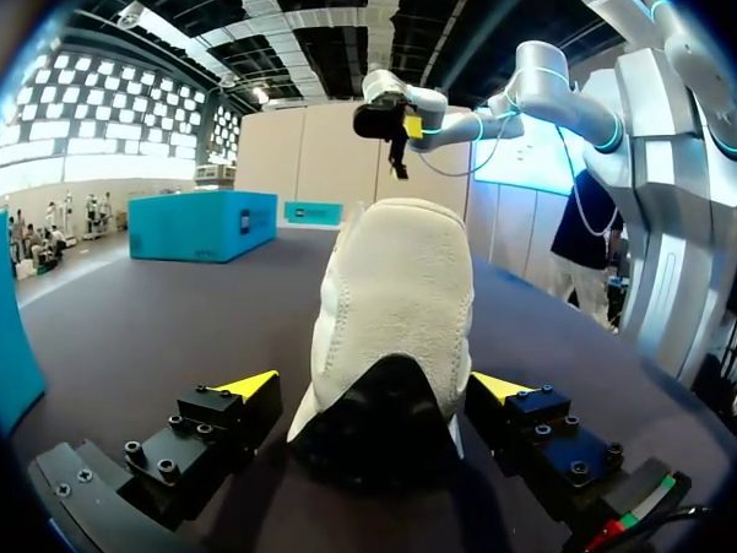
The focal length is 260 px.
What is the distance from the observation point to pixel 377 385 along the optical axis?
0.231 ft

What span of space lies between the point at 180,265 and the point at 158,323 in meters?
0.254

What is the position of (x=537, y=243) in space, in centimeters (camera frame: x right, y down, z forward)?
(172.5, -34.3, 223.2)

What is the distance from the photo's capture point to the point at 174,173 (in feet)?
14.778

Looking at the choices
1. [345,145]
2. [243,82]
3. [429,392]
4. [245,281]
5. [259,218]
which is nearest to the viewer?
[429,392]

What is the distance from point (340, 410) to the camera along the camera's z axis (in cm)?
7.8

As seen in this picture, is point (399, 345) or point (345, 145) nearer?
point (399, 345)

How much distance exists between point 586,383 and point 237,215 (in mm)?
617

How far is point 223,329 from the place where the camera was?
0.729 feet

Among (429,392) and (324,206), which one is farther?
(324,206)

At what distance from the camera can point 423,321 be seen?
7.7cm

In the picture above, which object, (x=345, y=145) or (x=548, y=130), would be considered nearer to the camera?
(x=548, y=130)

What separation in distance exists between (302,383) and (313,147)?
248.8 centimetres

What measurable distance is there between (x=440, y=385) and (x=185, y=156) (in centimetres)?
707.9

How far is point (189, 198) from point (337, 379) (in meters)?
0.505

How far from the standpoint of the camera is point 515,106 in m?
0.515

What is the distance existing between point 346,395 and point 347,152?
2432 millimetres

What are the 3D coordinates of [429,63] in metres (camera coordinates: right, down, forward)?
(1.255, -4.529, 3.999)

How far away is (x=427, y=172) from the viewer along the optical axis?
212.0 centimetres

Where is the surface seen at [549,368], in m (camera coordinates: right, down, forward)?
(0.170, 0.087, 0.189)

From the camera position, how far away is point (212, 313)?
0.249 meters

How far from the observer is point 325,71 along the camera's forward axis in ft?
14.913

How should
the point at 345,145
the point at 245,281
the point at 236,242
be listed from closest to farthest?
the point at 245,281 < the point at 236,242 < the point at 345,145
